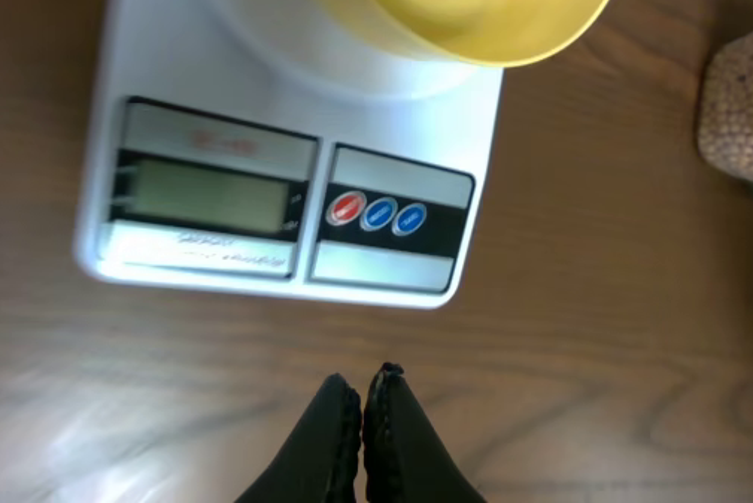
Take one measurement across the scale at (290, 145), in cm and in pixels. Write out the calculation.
Real span ≈ 15.2 cm
Opposite edges: (93, 110), (488, 159)
Span in pixels = √((488 − 93)² + (159 − 110)²) = 398 px
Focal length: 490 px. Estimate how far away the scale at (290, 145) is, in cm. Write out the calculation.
Depth = focal length × real span / span in pixels = 490 × 15.2 / 398 = 18.7 cm
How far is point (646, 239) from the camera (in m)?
0.30
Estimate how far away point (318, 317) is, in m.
0.21
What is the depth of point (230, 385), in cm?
19.6
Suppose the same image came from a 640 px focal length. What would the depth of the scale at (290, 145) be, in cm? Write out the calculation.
Depth = focal length × real span / span in pixels = 640 × 15.2 / 398 = 24.4 cm
